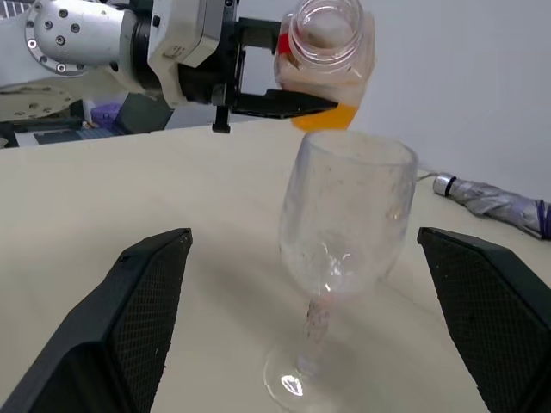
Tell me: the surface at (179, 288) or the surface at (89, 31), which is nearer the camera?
The surface at (179, 288).
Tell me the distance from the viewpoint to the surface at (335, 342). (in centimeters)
Close to 27.4cm.
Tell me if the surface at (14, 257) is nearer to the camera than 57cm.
yep
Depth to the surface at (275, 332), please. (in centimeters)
27.7cm.
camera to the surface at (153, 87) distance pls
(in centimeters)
The depth is 24.3cm.
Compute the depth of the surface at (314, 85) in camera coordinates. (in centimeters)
Estimated at 22.2cm.
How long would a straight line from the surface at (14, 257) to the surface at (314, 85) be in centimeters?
Looks like 31.9cm.
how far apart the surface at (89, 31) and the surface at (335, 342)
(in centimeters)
Around 28.7cm.
